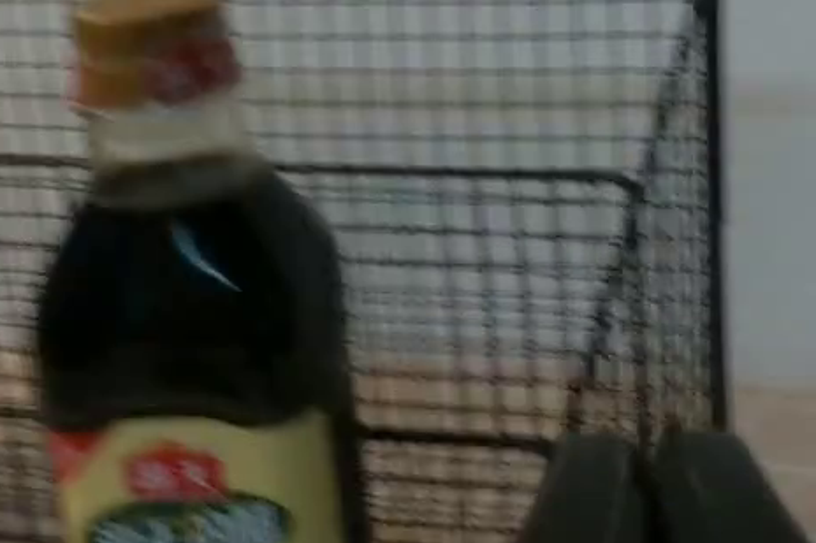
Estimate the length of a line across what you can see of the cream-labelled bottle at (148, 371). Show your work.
True size ≈ 7.1 cm
Edges: (35, 385), (346, 349)
Size in the image = sqrt((346 - 35)^2 + (385 - 349)^2) = 313 px
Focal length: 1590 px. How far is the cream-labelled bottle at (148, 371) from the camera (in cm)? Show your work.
Depth = focal length * true size / size in the image = 1590 * 7.1 / 313 = 36.1 cm
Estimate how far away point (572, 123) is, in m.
0.682
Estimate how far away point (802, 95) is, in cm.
64.4
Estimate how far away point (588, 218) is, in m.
0.693
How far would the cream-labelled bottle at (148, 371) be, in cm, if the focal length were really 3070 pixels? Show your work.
Depth = focal length * true size / size in the image = 3070 * 7.1 / 313 = 69.6 cm
